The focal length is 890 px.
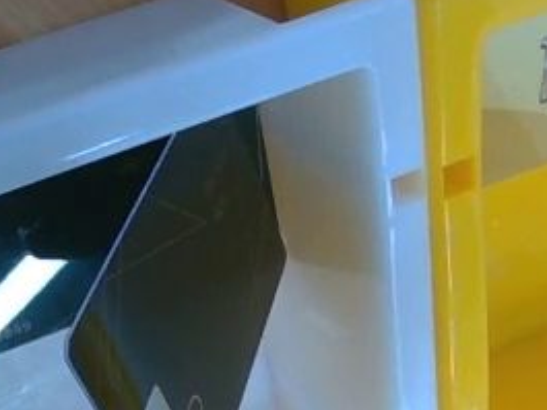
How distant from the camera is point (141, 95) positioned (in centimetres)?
13.9

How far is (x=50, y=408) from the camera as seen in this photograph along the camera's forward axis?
0.24 meters

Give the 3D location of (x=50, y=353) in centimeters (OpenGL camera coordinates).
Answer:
(-6.0, -4.0, -23.4)

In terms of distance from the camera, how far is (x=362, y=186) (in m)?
0.17

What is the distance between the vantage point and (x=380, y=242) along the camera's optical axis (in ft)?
0.57

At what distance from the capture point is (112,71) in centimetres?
17.5

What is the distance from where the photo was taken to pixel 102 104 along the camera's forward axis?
0.449 ft

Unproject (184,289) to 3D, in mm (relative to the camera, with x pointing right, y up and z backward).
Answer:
(-16, -15, -155)

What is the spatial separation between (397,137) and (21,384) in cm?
13.0

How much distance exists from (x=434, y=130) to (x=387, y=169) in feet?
0.04

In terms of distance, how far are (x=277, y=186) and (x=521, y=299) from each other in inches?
5.23

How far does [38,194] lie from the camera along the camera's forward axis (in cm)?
18.1

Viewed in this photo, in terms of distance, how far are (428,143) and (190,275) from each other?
0.160 feet

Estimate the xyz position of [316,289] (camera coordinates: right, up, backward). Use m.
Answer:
(0.009, -0.020, -0.206)

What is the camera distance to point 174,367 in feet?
0.48

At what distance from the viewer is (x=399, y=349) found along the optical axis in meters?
0.18
